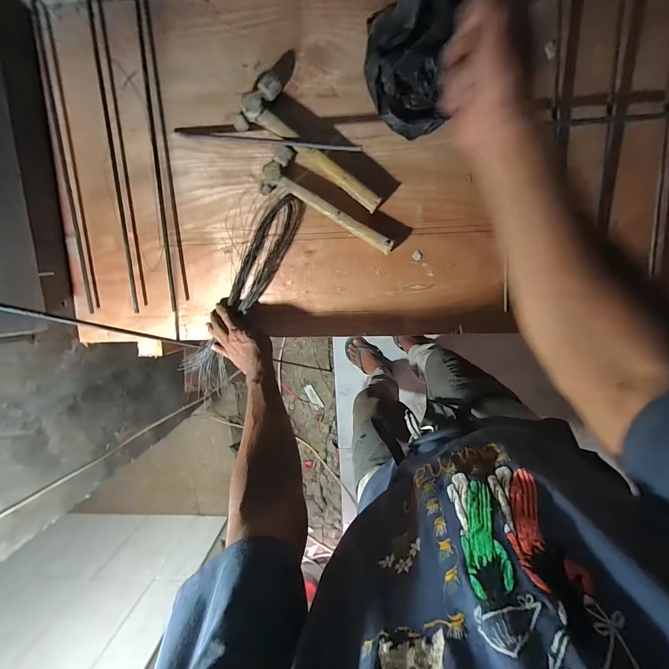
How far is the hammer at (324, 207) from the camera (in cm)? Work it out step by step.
Edges: (275, 150), (389, 253)
Actual size across the line of sight ≈ 28.9 cm
Apparent size = √((389 − 275)² + (253 − 150)²) = 154 px
Focal length ≈ 320 px
Distance = focal length × actual size ÷ apparent size = 320 × 28.9 ÷ 154 = 60.1 cm
